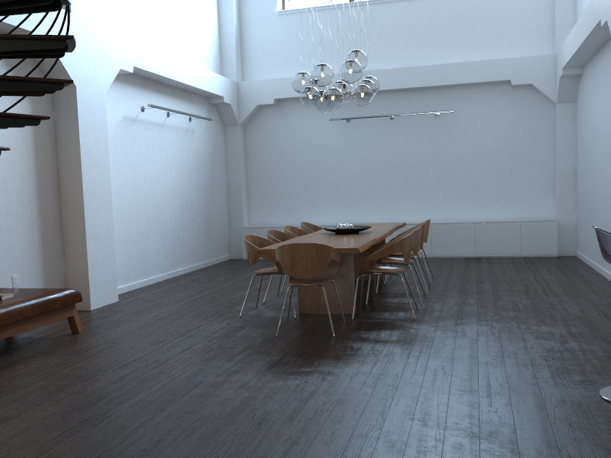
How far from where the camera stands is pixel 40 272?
6.97m

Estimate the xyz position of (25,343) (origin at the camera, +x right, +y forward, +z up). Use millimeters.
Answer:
(-2536, 5769, -1041)

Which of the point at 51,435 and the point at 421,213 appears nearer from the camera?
the point at 51,435

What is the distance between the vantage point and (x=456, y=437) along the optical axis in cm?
330

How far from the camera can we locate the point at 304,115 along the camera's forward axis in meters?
12.2

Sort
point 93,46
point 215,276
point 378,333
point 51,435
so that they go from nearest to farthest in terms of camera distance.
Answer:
point 51,435 → point 378,333 → point 93,46 → point 215,276

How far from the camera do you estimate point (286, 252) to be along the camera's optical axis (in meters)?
5.68

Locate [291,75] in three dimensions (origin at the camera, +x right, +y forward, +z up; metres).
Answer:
(-0.26, 12.20, 2.89)

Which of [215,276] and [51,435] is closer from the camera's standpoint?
[51,435]

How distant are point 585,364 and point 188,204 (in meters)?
7.41

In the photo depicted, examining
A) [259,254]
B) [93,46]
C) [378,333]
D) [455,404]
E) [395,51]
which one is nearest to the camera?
[455,404]

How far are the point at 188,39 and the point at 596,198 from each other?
684 centimetres

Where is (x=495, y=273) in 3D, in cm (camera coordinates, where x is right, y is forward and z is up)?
(270, 918, -63)

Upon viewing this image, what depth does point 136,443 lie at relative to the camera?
3.34m

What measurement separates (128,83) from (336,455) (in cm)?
705

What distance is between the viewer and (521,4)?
36.5 feet

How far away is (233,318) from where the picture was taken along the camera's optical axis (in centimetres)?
660

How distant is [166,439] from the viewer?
3389 millimetres

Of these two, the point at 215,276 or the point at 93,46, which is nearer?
the point at 93,46

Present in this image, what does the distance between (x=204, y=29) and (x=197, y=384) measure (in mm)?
8556

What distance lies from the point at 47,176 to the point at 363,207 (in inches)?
248

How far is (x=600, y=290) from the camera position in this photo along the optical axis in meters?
7.46

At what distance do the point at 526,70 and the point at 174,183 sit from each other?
20.1 ft
